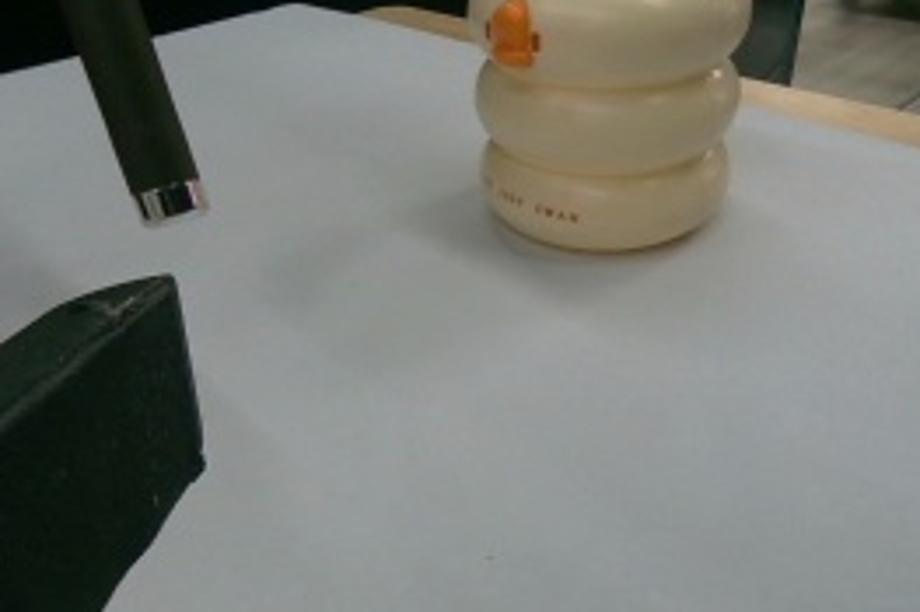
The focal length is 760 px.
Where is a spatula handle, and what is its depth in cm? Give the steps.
Pixel: (110, 54)
Endpoints: (83, 62), (149, 38)
Apparent span = √((149 − 83)² + (62 − 38)²) = 70 px
True span ≈ 1.7 cm
Depth = focal length × true span / apparent span = 760 × 1.7 / 70 = 18.5 cm
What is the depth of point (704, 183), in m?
0.29
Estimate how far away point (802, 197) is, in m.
0.33
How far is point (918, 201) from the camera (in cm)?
32.6
